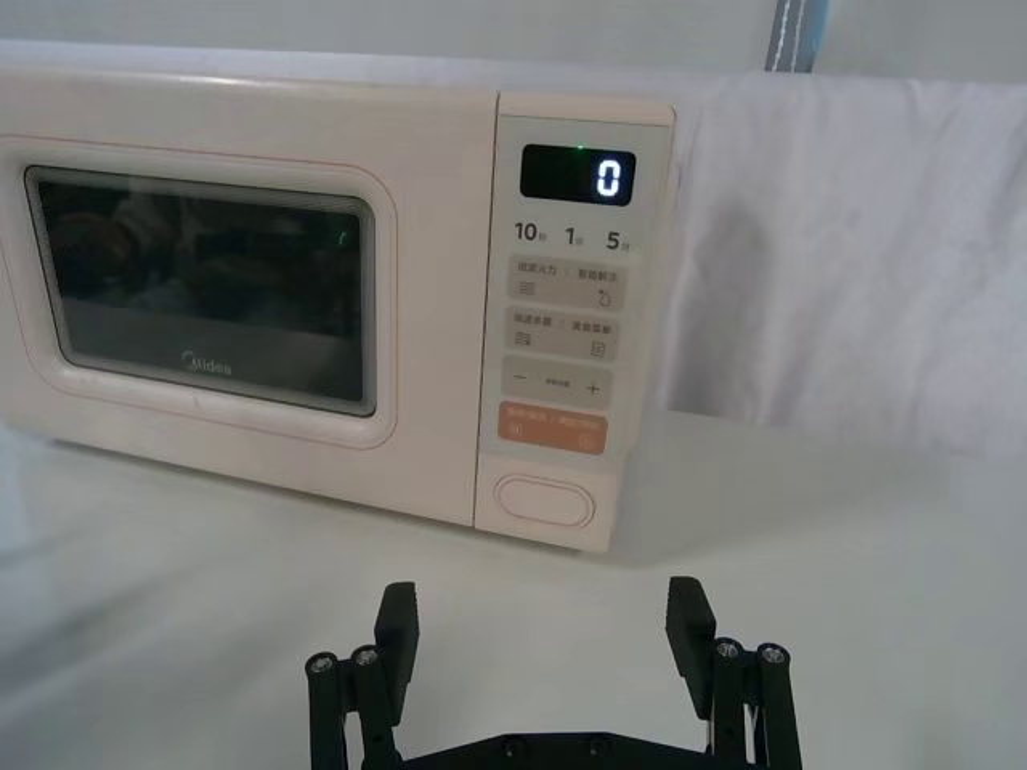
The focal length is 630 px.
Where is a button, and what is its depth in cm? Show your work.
Pixel: (562, 504)
Edge pixels: (494, 490), (592, 510)
Span in the image = √((592 - 494)² + (510 - 490)²) = 100 px
True span ≈ 5.6 cm
Depth = focal length · true span / span in the image = 630 · 5.6 / 100 = 35.3 cm
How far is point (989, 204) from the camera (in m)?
0.552
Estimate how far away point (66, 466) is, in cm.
42.7
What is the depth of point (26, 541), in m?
0.354
